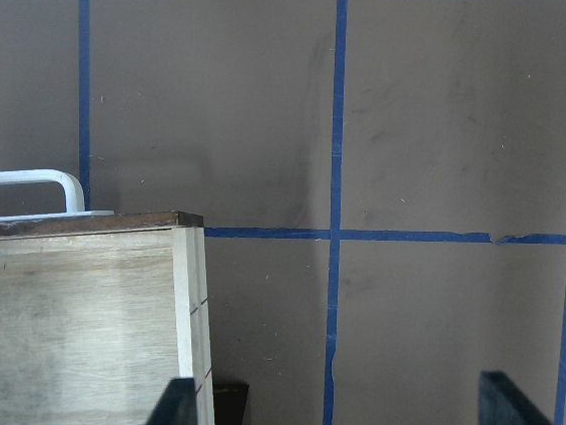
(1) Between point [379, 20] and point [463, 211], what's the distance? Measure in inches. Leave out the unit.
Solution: 7.9
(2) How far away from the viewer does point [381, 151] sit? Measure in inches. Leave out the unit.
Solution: 17.7
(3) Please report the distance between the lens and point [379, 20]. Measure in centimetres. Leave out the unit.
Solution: 43.9
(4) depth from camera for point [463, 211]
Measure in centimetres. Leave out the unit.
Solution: 45.3
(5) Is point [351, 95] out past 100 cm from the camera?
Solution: No.
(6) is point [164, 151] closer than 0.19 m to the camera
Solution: No.
